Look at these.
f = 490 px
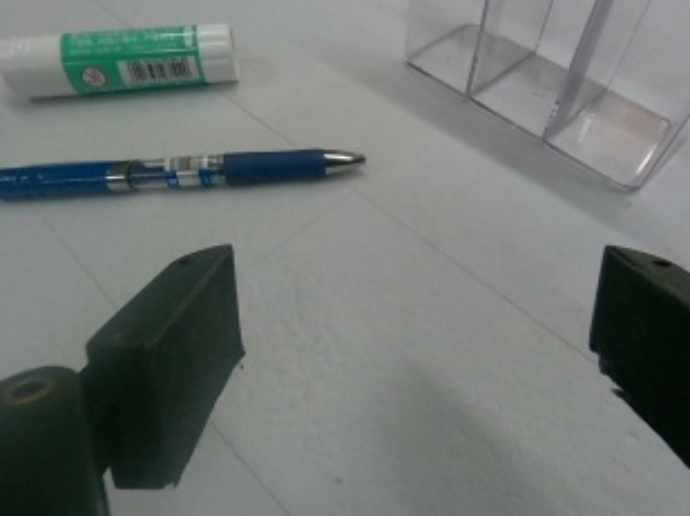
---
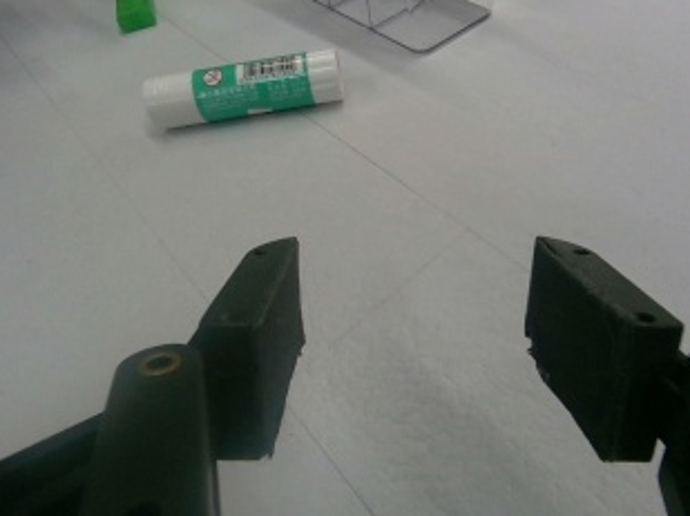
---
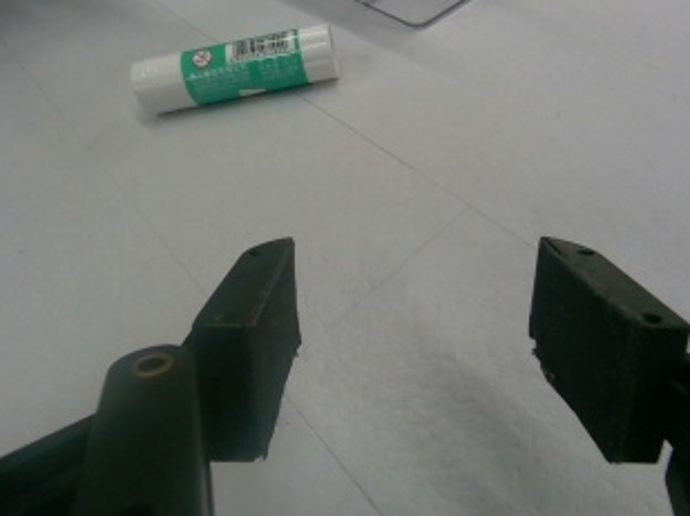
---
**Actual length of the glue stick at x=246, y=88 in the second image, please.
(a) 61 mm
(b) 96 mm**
b

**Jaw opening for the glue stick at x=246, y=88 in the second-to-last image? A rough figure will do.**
24 mm

